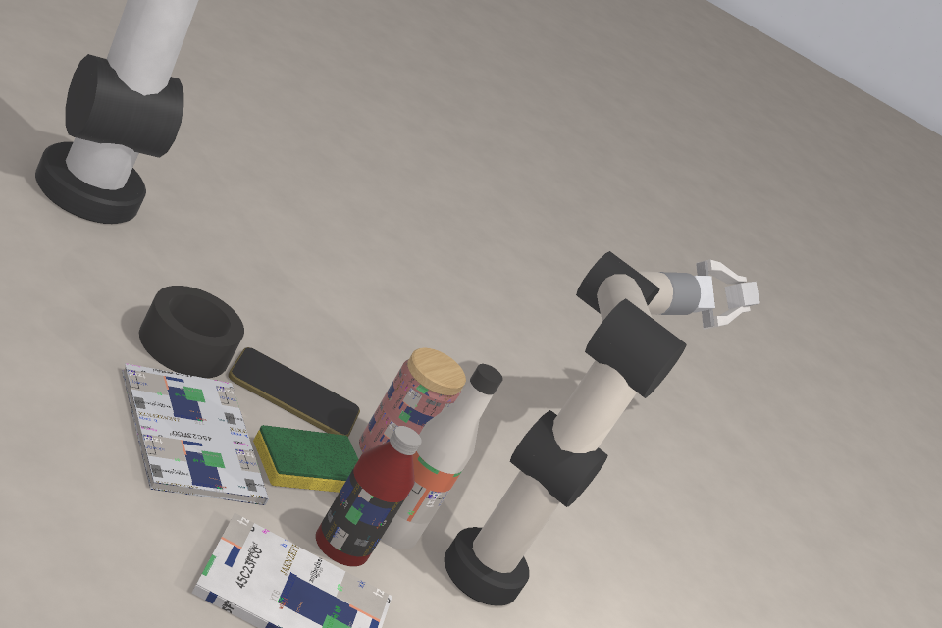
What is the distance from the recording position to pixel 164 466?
157.2 cm

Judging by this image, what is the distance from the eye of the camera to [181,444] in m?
1.615

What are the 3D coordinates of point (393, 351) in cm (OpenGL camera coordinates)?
(-10.1, -5.0, -200.5)

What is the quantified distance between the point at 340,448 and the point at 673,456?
606 mm

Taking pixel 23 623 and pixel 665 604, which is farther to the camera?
pixel 665 604

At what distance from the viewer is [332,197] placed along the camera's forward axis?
2.281 m

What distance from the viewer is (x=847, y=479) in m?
2.359

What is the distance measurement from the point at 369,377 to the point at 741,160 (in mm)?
1723

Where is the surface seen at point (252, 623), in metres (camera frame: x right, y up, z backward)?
(-0.209, -0.296, -1.462)

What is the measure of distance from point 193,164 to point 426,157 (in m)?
0.529

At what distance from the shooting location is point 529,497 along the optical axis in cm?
161.4

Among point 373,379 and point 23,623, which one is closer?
point 23,623

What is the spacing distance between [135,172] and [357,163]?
1.679 ft

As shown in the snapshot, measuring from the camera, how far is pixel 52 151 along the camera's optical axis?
1923 mm

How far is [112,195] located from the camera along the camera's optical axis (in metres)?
1.907

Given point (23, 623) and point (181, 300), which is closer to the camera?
point (23, 623)

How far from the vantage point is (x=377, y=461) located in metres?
1.555
